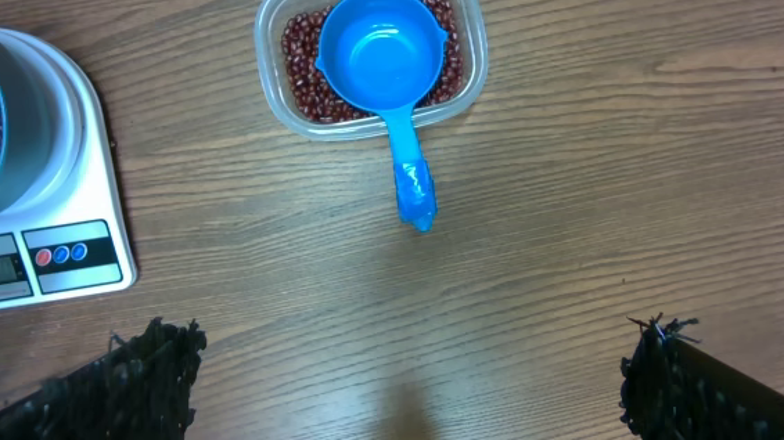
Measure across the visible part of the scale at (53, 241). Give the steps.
Physical span ≈ 20.3 cm
Edge pixels: (57, 50), (57, 299)
Span in pixels = 299 - 50 = 249 px
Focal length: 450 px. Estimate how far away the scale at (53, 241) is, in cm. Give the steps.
Depth = focal length * physical span / span in pixels = 450 * 20.3 / 249 = 36.7 cm
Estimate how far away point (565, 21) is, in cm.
39.0
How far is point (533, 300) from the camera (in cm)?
40.4
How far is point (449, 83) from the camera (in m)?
0.33
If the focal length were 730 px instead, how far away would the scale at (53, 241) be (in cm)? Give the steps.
Depth = focal length * physical span / span in pixels = 730 * 20.3 / 249 = 59.5 cm
